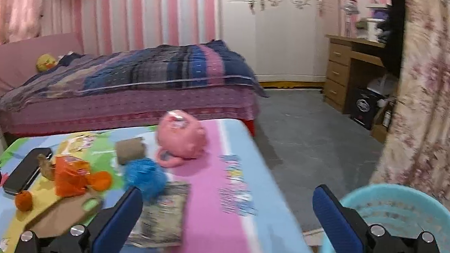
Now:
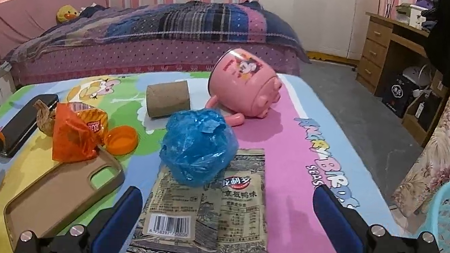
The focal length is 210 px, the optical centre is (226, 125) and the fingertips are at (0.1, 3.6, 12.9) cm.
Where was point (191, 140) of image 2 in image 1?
[134, 177]
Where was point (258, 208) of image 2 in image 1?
[178, 215]
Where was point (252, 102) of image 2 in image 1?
[183, 148]
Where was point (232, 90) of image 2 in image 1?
[169, 142]
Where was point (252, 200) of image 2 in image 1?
[174, 211]
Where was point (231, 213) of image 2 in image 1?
[162, 217]
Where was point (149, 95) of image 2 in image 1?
[117, 149]
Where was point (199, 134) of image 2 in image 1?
[139, 173]
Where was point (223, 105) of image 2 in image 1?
[167, 151]
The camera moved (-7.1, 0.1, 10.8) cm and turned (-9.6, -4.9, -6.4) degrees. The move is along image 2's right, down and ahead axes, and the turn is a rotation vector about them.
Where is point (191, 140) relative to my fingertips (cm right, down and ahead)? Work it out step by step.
Match in image 1: (134, 177)
Lens distortion: too large to triangulate
Depth by eye ≈ 14.0 cm
Right of the camera = (x - centre x) * depth / focal length = (191 - 226) * 14.0 / 210 = -2.3 cm
Down from the camera = (y - centre y) * depth / focal length = (140 - 125) * 14.0 / 210 = 1.0 cm
Offset = (right, down, depth) - fingertips = (-2.3, 1.0, 14.0) - (0.1, 3.6, 12.9) = (-2.4, -2.6, 1.1) cm
Between the fingers? no
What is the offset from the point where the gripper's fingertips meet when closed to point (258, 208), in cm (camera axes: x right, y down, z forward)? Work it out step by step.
Match in image 1: (178, 215)
Lens distortion: too large to triangulate
Depth by eye ≈ 14.1 cm
Right of the camera ≈ 2.3 cm
Down from the camera ≈ 6.0 cm
Offset = (right, down, depth) - fingertips = (2.3, 6.0, 14.1) - (0.1, 3.6, 12.9) = (2.2, 2.4, 1.2) cm
Between the fingers? no
